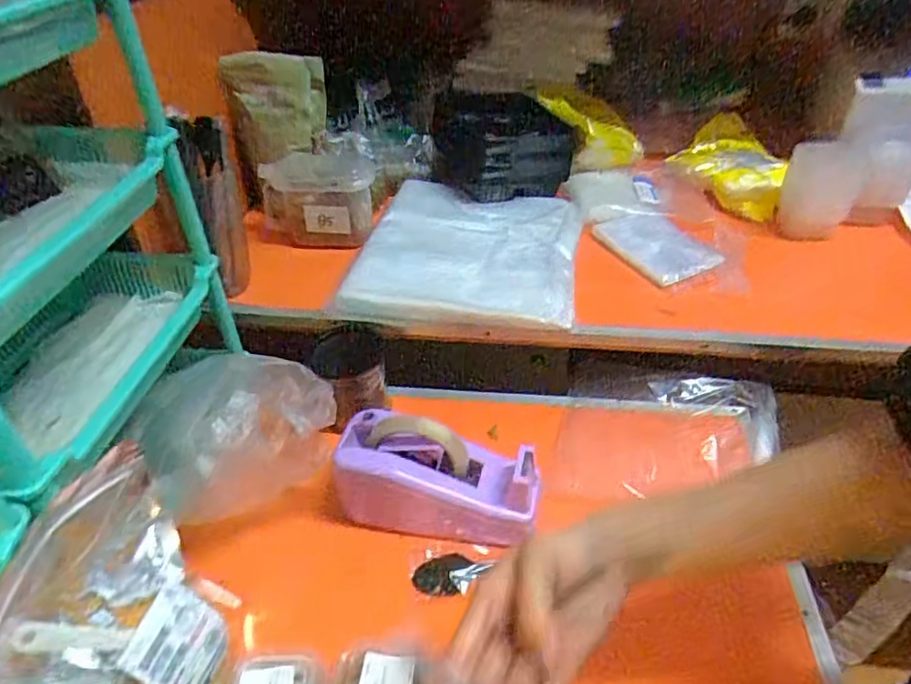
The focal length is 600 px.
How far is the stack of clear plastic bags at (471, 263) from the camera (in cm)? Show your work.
Endpoints: (333, 295), (575, 315)
Actual size ≈ 31.7 cm
Size in the image = √((575 - 333)² + (315 - 295)²) = 243 px
Distance from the camera = focal length · actual size / size in the image = 600 · 31.7 / 243 = 78.3 cm
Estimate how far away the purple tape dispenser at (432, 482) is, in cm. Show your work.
Endpoints: (333, 458), (539, 499)
Actual size ≈ 20.4 cm
Size in the image = √((539 - 333)² + (499 - 458)²) = 210 px
Distance from the camera = focal length · actual size / size in the image = 600 · 20.4 / 210 = 58.3 cm
